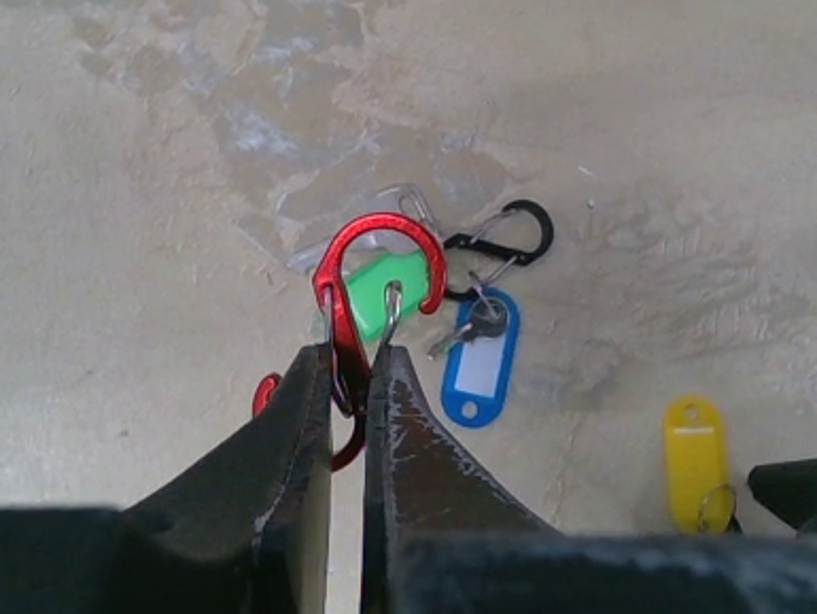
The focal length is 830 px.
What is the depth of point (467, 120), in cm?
30.7
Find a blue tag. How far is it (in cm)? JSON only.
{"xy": [480, 366], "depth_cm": 28.8}
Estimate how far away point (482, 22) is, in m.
0.32
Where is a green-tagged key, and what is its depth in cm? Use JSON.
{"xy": [376, 277], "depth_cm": 28.8}
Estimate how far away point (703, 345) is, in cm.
30.6
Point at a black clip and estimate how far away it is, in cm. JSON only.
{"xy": [465, 241], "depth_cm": 29.2}
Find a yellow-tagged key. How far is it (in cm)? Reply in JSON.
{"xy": [701, 493], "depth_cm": 29.2}
